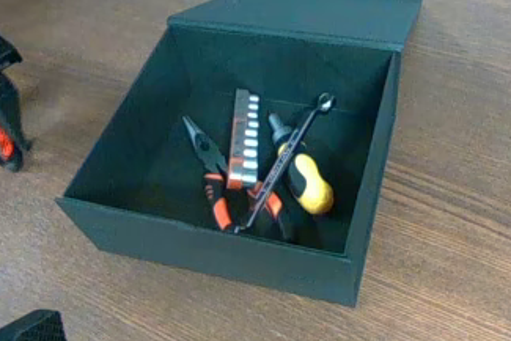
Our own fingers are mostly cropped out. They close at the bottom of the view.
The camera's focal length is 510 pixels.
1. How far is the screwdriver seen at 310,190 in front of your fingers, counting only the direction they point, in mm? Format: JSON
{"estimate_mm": 266}
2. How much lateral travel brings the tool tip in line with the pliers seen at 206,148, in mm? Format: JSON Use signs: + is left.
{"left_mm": 92}
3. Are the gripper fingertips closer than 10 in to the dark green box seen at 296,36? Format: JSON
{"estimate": false}
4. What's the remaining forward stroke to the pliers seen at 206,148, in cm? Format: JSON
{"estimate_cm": 32.9}
